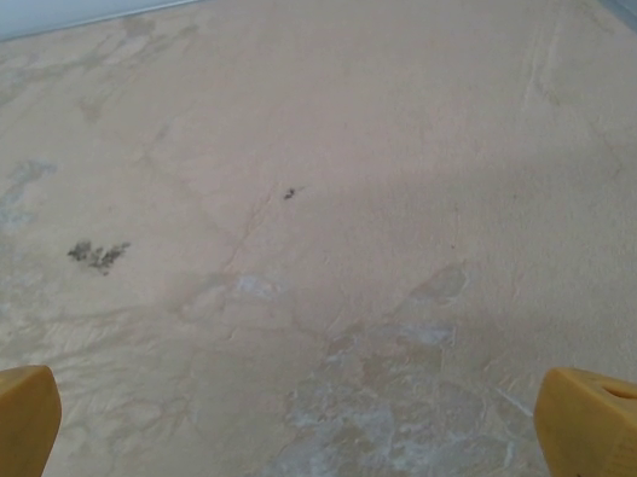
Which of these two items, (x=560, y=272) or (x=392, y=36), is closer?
(x=560, y=272)

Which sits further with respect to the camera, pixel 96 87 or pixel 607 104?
pixel 96 87

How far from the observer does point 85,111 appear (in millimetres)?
311

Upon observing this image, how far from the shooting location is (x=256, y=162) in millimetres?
258

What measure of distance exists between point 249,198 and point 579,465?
0.605 ft

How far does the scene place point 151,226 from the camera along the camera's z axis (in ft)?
0.775

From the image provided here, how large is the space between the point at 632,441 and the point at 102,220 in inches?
9.32

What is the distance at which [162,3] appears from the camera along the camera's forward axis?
0.489 meters

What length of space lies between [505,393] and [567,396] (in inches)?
3.41

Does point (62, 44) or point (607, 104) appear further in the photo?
point (62, 44)

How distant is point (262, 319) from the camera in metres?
0.196

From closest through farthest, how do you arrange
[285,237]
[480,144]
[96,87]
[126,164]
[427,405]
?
[427,405]
[285,237]
[480,144]
[126,164]
[96,87]

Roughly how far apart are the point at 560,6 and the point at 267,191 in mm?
243

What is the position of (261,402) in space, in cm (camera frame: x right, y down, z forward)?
(-2.1, 6.0, 17.5)

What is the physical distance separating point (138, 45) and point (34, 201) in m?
0.167

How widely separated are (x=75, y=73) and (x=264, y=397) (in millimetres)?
299

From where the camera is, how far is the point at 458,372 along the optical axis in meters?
0.175

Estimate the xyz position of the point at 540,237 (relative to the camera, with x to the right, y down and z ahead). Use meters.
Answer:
(0.094, -0.001, 0.207)

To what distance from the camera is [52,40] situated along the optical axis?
387 mm

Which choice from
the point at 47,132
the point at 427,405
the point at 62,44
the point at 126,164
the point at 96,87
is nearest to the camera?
the point at 427,405

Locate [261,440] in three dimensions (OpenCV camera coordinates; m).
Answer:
(-0.020, 0.070, 0.167)

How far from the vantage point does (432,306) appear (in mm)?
192

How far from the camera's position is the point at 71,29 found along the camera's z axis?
15.56 inches
